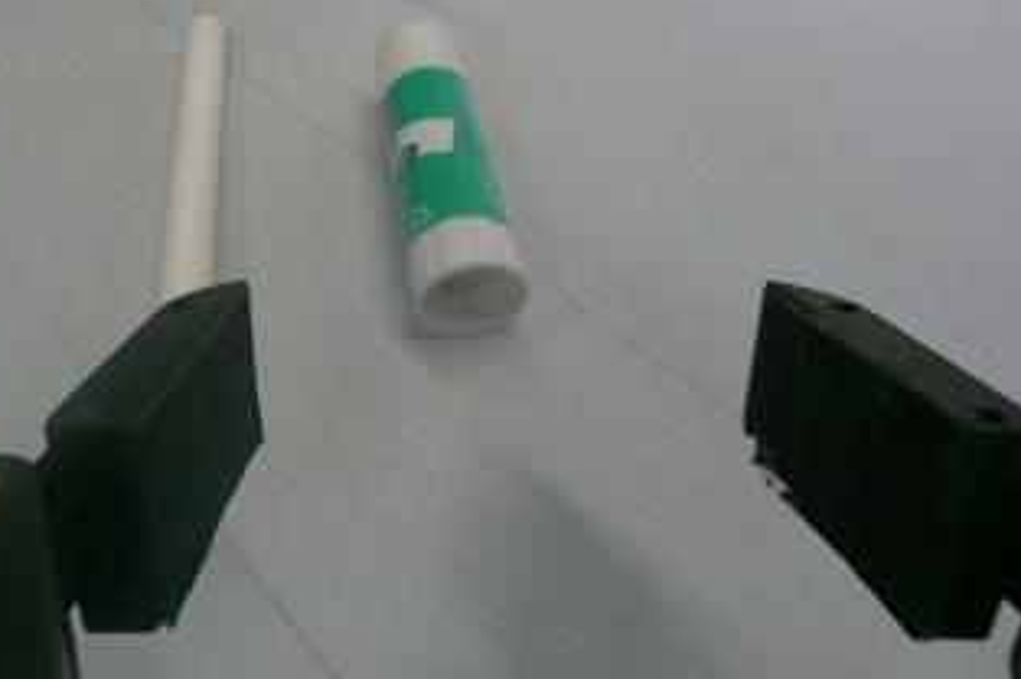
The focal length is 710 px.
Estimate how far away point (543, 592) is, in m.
0.129
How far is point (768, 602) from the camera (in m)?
0.127
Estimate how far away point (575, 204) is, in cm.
19.1
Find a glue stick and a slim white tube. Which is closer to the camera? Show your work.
Glue stick: at (461, 249), depth ≈ 14.9 cm
Slim white tube: at (194, 184), depth ≈ 18.4 cm
Compare the depths: 14.9 < 18.4
Closer to the camera: glue stick
